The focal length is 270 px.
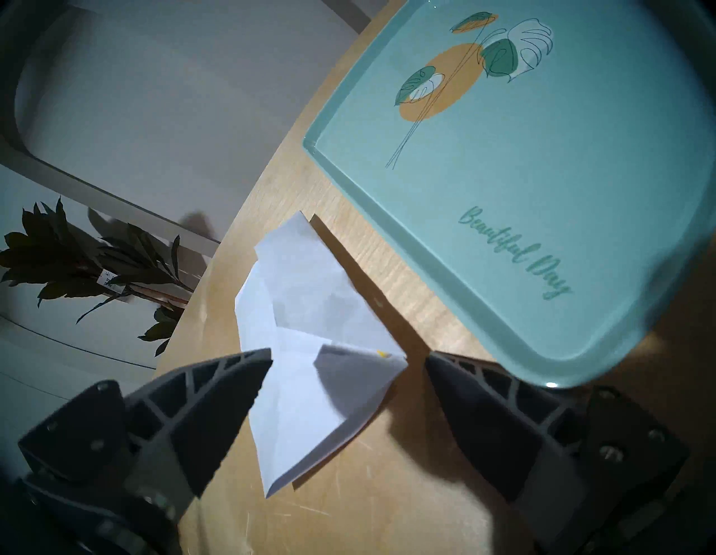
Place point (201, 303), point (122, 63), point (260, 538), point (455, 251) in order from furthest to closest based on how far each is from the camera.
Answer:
1. point (122, 63)
2. point (201, 303)
3. point (260, 538)
4. point (455, 251)

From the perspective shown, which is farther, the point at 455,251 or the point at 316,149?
the point at 316,149

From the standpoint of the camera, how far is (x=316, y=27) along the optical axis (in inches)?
38.50

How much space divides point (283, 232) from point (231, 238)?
0.933 ft

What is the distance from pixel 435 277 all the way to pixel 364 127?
181 millimetres

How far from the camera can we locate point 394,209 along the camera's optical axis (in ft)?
0.560

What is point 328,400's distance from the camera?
0.123m

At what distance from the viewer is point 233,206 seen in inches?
58.71

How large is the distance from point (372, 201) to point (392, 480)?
162 millimetres

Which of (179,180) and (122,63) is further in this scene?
(179,180)

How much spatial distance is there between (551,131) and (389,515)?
186 mm

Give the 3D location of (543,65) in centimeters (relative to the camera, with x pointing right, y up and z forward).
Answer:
(10.2, 11.3, 11.9)

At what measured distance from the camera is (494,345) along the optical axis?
0.086 metres

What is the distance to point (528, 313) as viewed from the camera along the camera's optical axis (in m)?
0.095

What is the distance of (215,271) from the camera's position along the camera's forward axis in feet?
1.504

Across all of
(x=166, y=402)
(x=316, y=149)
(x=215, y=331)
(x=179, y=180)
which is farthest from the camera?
(x=179, y=180)

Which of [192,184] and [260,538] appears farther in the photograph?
[192,184]

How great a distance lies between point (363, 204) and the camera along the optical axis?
18.0cm

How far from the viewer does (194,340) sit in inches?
16.36

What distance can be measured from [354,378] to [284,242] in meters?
0.120

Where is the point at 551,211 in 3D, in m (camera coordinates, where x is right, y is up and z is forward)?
(0.078, 0.026, 0.099)

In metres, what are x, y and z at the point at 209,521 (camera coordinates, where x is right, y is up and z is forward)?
(-0.141, -0.239, 0.213)

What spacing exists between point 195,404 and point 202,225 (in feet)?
5.502
